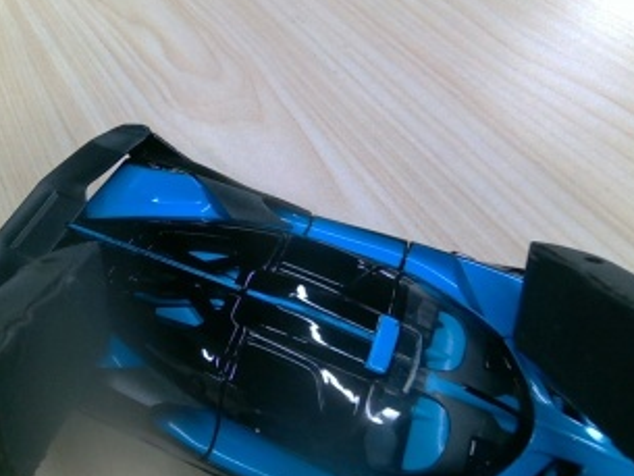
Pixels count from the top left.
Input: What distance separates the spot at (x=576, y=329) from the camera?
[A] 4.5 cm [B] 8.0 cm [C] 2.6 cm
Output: B
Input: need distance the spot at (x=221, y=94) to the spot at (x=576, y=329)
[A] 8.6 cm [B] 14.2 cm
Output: B
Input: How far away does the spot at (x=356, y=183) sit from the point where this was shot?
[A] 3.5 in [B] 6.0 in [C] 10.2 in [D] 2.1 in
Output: B
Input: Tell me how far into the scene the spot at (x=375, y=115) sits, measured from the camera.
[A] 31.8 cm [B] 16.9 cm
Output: B
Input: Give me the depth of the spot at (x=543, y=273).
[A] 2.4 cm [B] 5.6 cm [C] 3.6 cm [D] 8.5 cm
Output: D
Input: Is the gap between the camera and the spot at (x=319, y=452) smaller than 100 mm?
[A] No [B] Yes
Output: B
